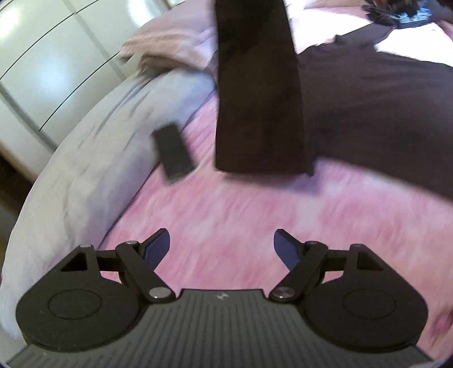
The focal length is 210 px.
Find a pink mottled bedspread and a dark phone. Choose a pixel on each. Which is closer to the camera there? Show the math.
Pink mottled bedspread: at (220, 220), depth ~ 34.0 cm
Dark phone: at (177, 161), depth ~ 45.5 cm
Comparison: 34.0 < 45.5
Closer: pink mottled bedspread
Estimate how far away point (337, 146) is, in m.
0.318
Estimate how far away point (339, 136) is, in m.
0.324
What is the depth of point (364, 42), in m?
0.443
